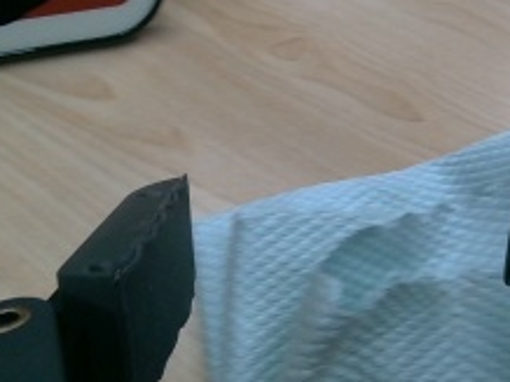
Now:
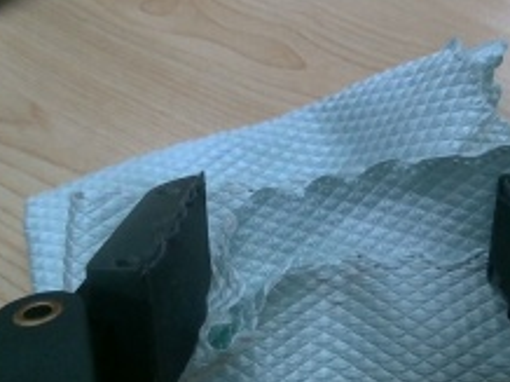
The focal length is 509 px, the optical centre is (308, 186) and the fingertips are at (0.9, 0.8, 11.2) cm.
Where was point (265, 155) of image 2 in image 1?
[396, 199]
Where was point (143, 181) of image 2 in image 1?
[295, 211]
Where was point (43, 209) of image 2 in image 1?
[207, 229]
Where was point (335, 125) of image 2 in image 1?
[458, 177]
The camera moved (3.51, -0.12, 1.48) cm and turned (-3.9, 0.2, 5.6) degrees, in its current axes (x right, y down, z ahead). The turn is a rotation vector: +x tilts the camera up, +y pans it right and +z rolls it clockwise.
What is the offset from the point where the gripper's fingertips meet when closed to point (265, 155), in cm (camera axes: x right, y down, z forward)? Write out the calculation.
Match in image 1: (396, 199)
Lens distortion: small
Corrected for the turn = (396, 199) rotated by (3.9, -0.2, -5.6) degrees = (393, 156)
Shift in x = 393 − 265 = 128 px
Pixels from centre = 393 − 308 = 85 px
Depth = (focal length × move right − pixels from centre × move ahead) / shift = (509 × 3.51 − 85 × 1.48) / 128 = (1786.59 − 125.8) / 128 = 1660.79 / 128 = 13.0 cm
Right of the camera = (x − centre x) × depth / focal length = (265 − 308) × 13.0 / 509 = -1.1 cm
Down from the camera = (y − centre y) × depth / focal length = (155 − 186) × 13.0 / 509 = -0.8 cm
From the fingertips = (right, down, depth) − fingertips = (-1.1, -0.8, 13.0) − (0.9, 0.8, 11.2) = (-2.0, -1.6, 1.8) cm
Between the fingers? no
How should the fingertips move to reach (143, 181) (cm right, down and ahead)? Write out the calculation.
Match in image 1: (295, 211)
Lens distortion: small
Corrected for the turn = (295, 211) rotated by (3.9, -0.2, -5.6) degrees = (294, 178)
Shift in x = 294 − 143 = 151 px
Pixels from centre = 294 − 308 = -14 px
Depth = (focal length × move right − pixels from centre × move ahead) / shift = (509 × 3.51 − (-14) × 1.48) / 151 = (1786.59 − (-20.72)) / 151 = 1807.31 / 151 = 12.0 cm
Right of the camera = (x − centre x) × depth / focal length = (143 − 308) × 12.0 / 509 = -3.9 cm
Down from the camera = (y − centre y) × depth / focal length = (181 − 186) × 12.0 / 509 = -0.1 cm
From the fingertips = (right, down, depth) − fingertips = (-3.9, -0.1, 12.0) − (0.9, 0.8, 11.2) = (-4.8, -0.9, 0.8) cm
Between the fingers? maybe
